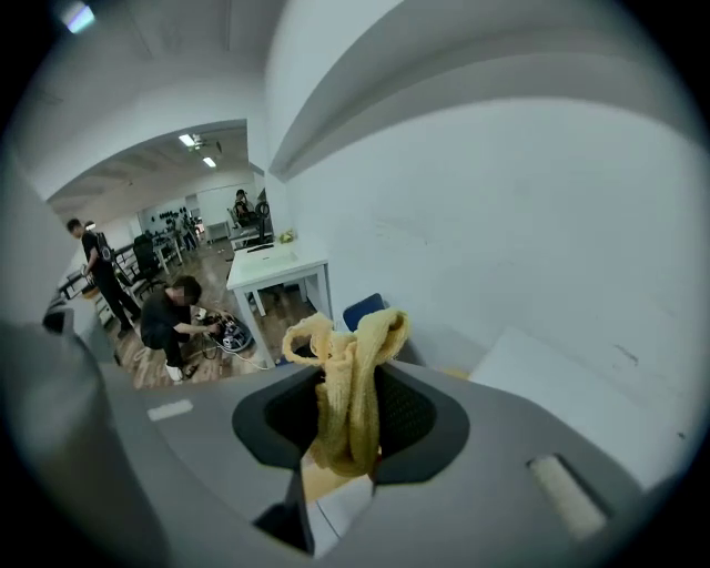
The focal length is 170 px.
Of the spot at (x=352, y=162) and the spot at (x=372, y=409), the one in front from the camera's view is the spot at (x=372, y=409).
Relative to the camera, the spot at (x=412, y=285) sits at a depth of 0.484m.
The spot at (x=250, y=261) sits deeper in the scene than the spot at (x=419, y=209), by 0.670m.
From the viewpoint of this photo, the spot at (x=235, y=158) is 3.333m away.
The distance between the camera and the spot at (x=241, y=384) comes out to 0.061m.
